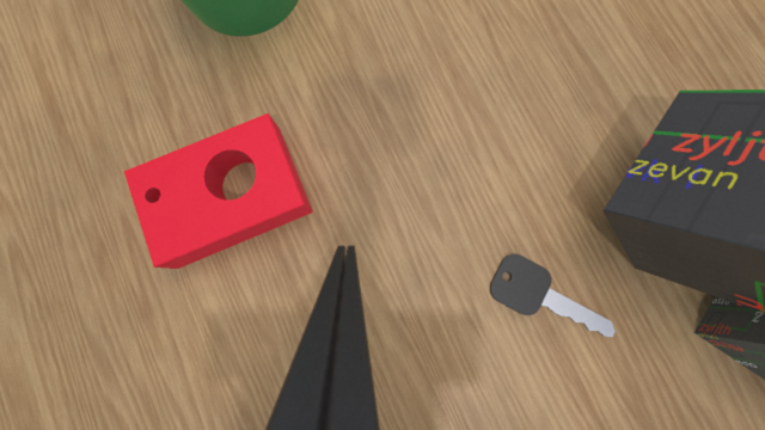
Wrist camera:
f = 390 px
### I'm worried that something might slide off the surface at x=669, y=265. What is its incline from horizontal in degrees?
90

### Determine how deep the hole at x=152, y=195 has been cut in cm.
1

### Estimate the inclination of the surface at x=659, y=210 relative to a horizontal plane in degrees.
48

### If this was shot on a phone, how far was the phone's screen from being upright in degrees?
80

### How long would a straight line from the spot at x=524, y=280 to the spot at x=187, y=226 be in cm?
14

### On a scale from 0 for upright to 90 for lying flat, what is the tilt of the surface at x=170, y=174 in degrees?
90

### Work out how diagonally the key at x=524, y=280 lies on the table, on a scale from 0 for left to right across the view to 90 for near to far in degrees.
29

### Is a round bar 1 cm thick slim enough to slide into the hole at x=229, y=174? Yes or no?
Yes.

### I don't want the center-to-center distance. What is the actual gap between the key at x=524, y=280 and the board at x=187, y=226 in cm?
9

